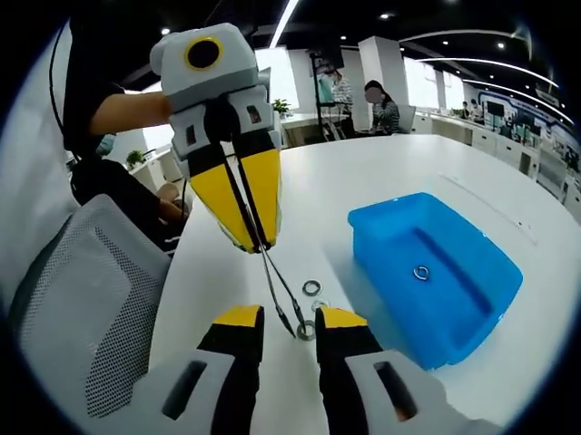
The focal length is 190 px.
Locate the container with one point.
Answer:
[472, 298]

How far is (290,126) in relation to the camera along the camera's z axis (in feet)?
6.662

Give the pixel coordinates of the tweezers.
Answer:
[272, 291]

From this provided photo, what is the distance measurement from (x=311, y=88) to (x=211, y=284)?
15.159 ft

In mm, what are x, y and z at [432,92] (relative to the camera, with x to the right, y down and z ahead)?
(3978, -3642, 3358)

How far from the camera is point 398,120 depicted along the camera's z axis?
162.1cm

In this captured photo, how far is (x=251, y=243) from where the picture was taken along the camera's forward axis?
83mm

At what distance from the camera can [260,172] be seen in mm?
94

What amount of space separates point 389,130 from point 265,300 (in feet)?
7.000

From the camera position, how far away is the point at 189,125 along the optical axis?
0.365 ft

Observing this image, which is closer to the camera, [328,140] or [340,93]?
[340,93]

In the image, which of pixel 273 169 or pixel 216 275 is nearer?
pixel 273 169

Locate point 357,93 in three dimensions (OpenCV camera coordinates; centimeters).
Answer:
(156.8, -306.6, 365.8)

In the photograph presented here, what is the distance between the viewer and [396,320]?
0.131 meters

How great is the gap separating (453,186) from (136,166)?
12.825ft

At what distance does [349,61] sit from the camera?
3.216 meters

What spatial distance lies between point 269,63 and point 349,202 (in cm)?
450.8

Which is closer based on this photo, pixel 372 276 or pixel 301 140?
pixel 372 276

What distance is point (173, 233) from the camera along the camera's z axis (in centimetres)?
68.7
